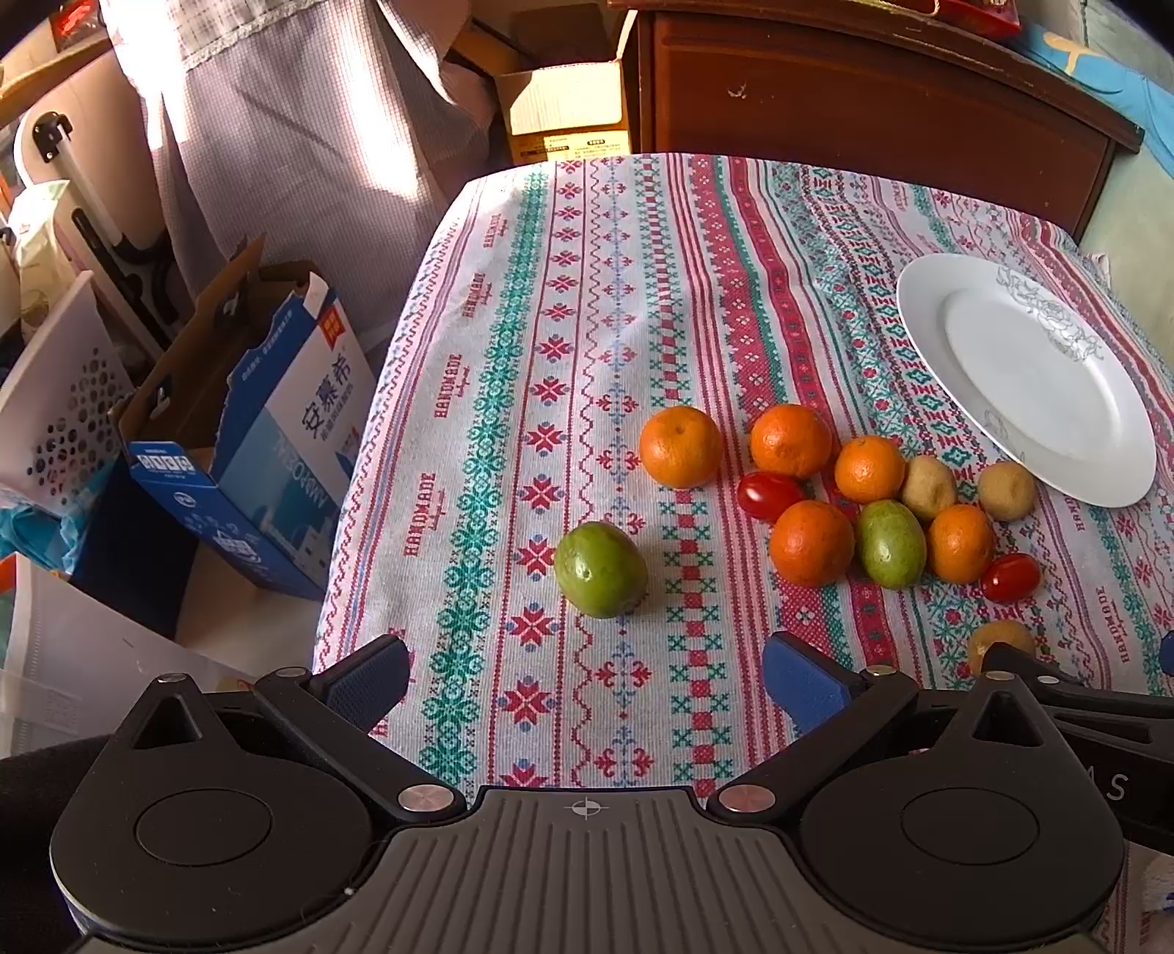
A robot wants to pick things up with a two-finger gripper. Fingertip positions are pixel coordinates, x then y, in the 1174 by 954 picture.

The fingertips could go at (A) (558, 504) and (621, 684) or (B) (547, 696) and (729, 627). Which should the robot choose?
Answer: A

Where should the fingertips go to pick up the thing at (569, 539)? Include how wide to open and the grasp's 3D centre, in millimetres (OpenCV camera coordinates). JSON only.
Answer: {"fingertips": [[528, 591], [674, 575]], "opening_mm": 53, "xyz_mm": [4, 27, 193]}

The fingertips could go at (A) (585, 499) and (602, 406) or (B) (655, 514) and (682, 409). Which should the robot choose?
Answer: B

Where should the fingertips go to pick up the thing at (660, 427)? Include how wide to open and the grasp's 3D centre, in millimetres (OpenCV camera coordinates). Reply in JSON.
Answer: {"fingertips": [[615, 423], [748, 495]], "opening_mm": 63, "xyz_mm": [37, -20, 220]}

